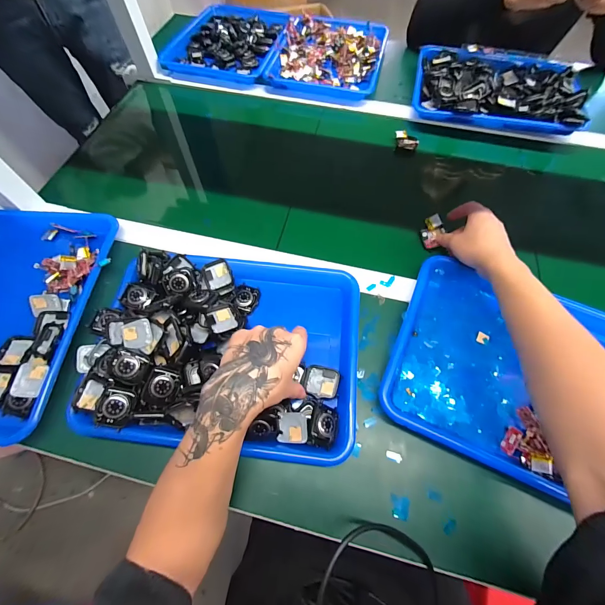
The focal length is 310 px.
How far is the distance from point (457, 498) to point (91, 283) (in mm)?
537

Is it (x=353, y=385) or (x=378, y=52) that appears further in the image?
(x=378, y=52)

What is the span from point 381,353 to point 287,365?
0.526 ft

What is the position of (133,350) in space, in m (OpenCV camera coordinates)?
(-0.197, 0.056, 0.357)

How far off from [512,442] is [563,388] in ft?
0.35

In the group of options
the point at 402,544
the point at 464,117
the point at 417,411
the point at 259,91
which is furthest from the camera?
the point at 259,91

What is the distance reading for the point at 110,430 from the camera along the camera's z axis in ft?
1.10

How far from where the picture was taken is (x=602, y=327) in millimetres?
424

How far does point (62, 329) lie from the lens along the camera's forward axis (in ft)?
1.28

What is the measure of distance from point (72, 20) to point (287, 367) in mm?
989

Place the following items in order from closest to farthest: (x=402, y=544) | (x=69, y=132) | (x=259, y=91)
(x=402, y=544)
(x=259, y=91)
(x=69, y=132)

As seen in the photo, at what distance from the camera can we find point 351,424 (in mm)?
354

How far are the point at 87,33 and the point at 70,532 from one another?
1398mm

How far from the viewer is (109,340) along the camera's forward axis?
372 millimetres

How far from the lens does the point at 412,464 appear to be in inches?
14.11

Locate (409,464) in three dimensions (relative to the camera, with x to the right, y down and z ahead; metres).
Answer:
(0.124, 0.188, 0.359)

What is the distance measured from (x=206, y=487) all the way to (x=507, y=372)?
0.38 meters

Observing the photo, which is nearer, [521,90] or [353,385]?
[353,385]

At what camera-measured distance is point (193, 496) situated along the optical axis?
0.28m

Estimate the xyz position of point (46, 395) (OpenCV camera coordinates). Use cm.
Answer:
(-30.5, 11.1, 36.3)

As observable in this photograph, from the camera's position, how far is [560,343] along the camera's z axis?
0.957ft

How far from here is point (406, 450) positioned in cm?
36.5
